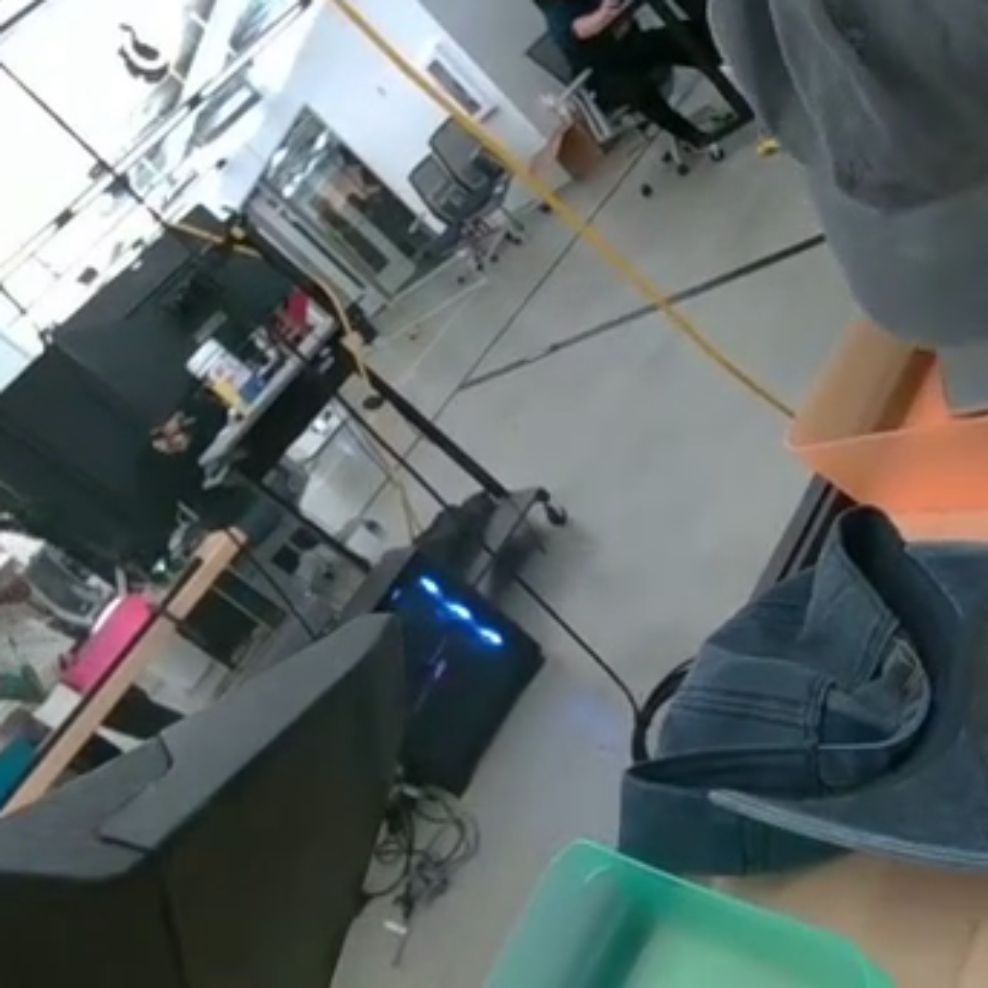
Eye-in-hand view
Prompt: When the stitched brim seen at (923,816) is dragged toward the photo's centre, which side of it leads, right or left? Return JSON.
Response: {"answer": "left"}

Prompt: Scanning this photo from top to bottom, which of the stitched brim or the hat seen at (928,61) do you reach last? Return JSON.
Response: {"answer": "the stitched brim"}

